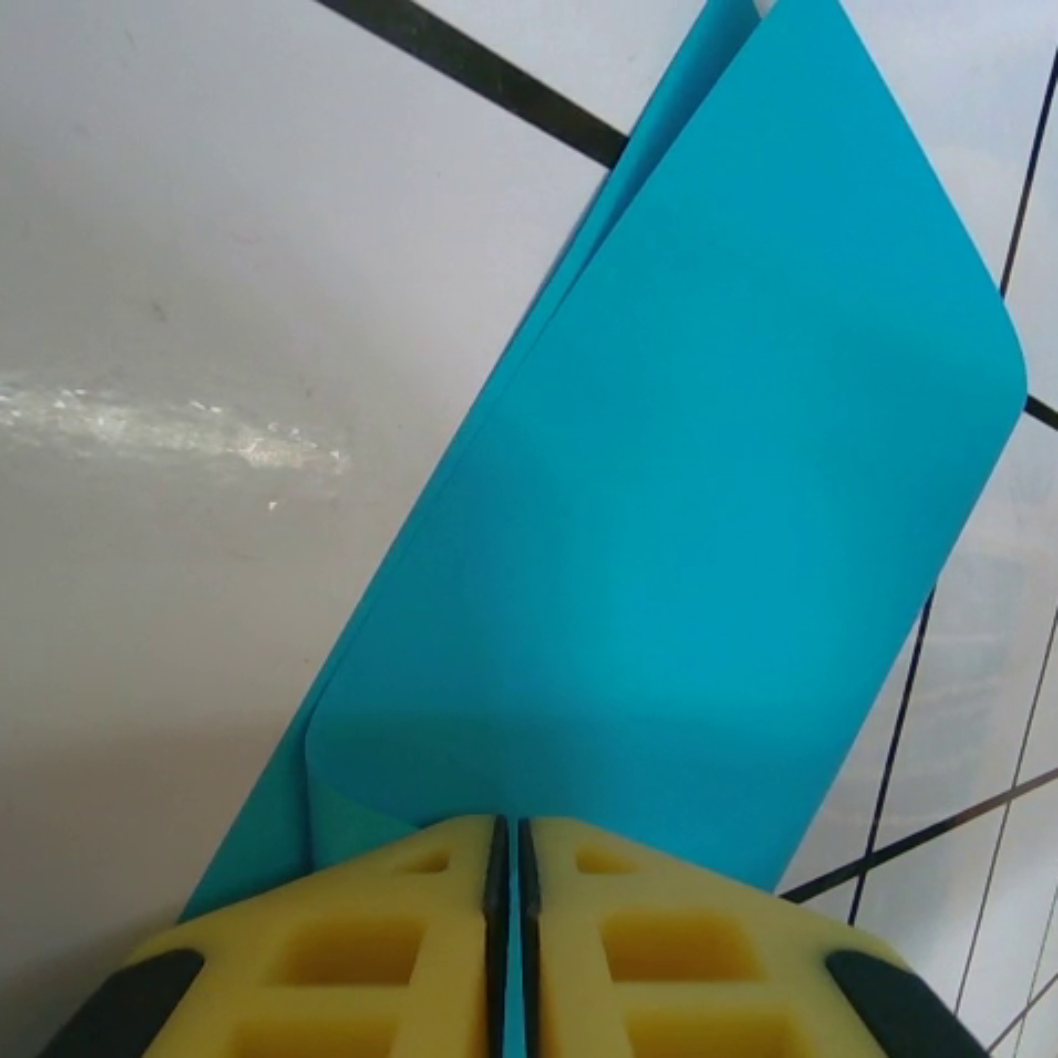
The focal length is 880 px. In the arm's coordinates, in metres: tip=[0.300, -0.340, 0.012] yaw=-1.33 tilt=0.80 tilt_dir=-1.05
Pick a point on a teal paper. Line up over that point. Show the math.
Teal paper: at (640, 607)
Where the gripper would land: (490, 840)
Offset right in the picture ≈ 0.025 m
Offset up in the picture ≈ 0.021 m
Picture right, in the arm's axes = (cos(yaw), sin(yaw)) = (cos(-1.33), sin(-1.33)) = (0.238, -0.971)
Picture up, in the arm's axes = (-sin(yaw), cos(yaw)) = (0.971, 0.238)
Move = offset right × picture right + offset up × picture up = 0.025 × (0.238, -0.971) + 0.021 × (0.971, 0.238) = (0.026, -0.019) m
Goal = tip + move = (0.300, -0.340) + (0.026, -0.019) = (0.326, -0.359) m
Distance to move = √(0.026² + (-0.019)²) = 0.032 m
Already lined up (within 0.02 m)? 0.032 ≥ 0.02, so no
